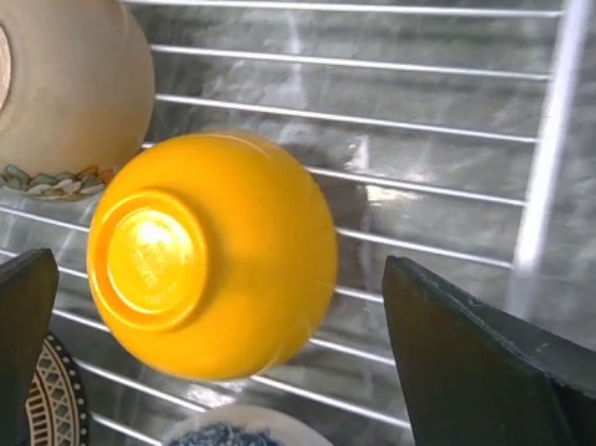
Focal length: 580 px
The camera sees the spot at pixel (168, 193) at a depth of 20.2 centimeters.
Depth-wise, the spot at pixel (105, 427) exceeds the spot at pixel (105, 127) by 8.5 centimeters.
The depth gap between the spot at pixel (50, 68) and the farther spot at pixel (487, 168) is 3.8 centimeters.
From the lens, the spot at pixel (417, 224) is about 27.8 centimeters away.
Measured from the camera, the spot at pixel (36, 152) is 24.0 centimeters away.
